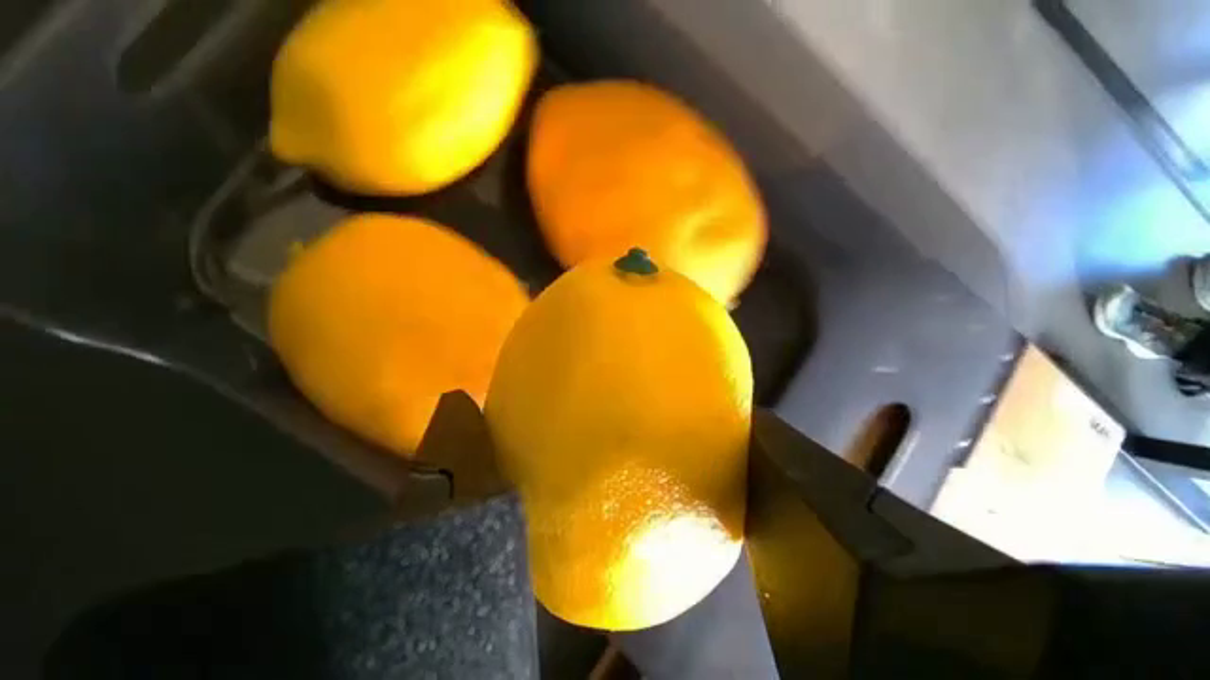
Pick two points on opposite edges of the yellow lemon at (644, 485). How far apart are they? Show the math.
Physical span ≈ 5.4 cm
Endpoints: (583, 265), (680, 610)
Apparent span = √((680 - 583)² + (610 - 265)²) = 358 px
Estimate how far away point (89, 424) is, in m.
0.17
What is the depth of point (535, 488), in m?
0.08
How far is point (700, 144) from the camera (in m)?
0.16
